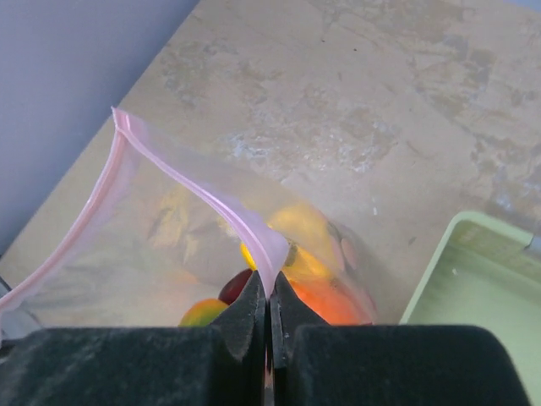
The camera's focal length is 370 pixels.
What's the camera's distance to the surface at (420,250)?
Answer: 16.1 inches
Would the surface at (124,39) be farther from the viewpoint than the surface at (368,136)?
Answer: Yep
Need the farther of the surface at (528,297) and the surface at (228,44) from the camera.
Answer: The surface at (228,44)
